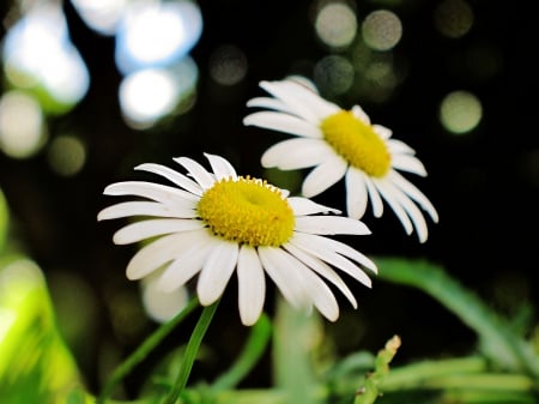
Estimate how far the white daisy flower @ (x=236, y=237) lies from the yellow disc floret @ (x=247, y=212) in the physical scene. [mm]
6
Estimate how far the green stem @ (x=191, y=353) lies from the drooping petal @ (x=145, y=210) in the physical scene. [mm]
31
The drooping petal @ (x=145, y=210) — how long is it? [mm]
17
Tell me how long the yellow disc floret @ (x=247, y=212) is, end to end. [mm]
18
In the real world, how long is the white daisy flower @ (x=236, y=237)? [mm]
49
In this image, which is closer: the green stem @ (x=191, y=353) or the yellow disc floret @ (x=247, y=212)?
green stem
